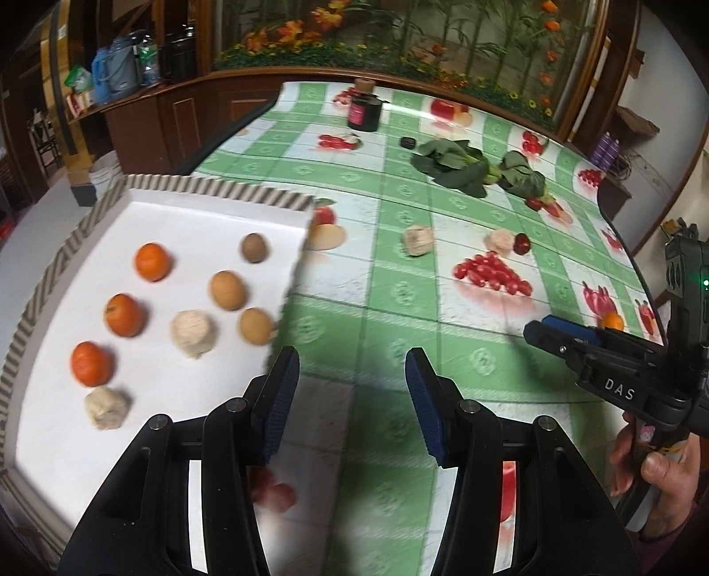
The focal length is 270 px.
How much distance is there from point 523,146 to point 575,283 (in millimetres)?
360

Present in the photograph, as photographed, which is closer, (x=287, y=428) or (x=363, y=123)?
(x=287, y=428)

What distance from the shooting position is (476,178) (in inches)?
13.05

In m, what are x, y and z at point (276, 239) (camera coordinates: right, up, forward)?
(-0.065, 0.044, 0.229)

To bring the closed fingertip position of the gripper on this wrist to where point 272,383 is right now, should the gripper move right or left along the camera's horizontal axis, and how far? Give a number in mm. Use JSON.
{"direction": "left", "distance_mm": 28}

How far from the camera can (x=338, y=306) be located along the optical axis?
0.203 m

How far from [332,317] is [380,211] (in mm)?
137

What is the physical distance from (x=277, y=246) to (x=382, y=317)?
0.106 meters

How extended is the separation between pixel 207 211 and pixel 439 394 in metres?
0.249

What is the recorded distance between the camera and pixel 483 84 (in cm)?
89.9

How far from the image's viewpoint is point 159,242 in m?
0.203

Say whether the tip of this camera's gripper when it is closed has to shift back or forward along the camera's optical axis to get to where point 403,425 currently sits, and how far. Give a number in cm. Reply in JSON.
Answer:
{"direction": "forward", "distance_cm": 2.5}

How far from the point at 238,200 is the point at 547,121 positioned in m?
1.525

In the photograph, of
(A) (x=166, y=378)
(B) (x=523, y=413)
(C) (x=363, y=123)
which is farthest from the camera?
(C) (x=363, y=123)

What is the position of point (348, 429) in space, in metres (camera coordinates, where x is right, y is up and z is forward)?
(-0.002, -0.085, 0.151)

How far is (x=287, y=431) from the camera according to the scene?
144mm

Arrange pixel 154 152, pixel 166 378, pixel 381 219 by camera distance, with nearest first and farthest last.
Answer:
1. pixel 166 378
2. pixel 381 219
3. pixel 154 152

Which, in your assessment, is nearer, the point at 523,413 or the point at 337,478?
the point at 337,478

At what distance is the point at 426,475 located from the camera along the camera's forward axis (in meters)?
0.136

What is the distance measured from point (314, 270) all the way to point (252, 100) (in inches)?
48.58

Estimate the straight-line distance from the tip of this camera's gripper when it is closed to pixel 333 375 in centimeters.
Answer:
4.7

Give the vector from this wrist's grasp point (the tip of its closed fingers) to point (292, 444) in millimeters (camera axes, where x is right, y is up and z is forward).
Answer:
(-34, -57, 10)

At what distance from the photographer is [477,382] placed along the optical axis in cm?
17.8

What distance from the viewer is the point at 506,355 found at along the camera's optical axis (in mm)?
195

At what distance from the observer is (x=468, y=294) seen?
22.6cm

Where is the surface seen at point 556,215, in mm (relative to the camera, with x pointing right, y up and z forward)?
(353, 128, 359)
